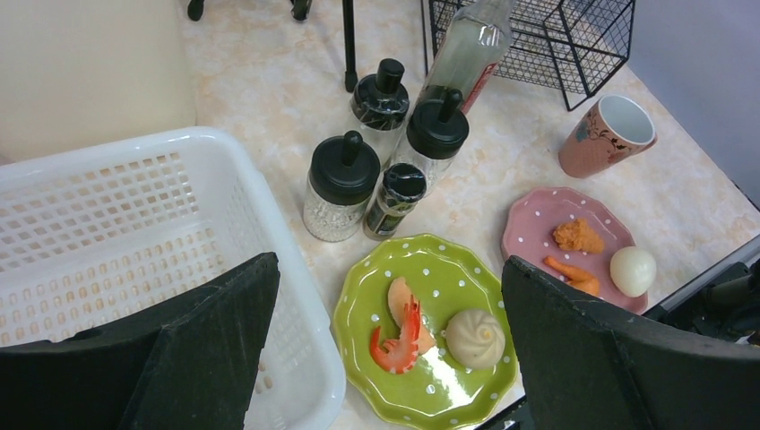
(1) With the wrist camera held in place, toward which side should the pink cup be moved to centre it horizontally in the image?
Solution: left
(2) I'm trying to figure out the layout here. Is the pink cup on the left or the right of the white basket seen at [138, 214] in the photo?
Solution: right
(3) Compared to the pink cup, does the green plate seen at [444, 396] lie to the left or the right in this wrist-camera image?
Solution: left
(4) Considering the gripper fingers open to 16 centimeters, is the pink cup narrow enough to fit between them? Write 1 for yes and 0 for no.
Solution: 1
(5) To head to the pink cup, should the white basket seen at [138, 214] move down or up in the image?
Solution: up
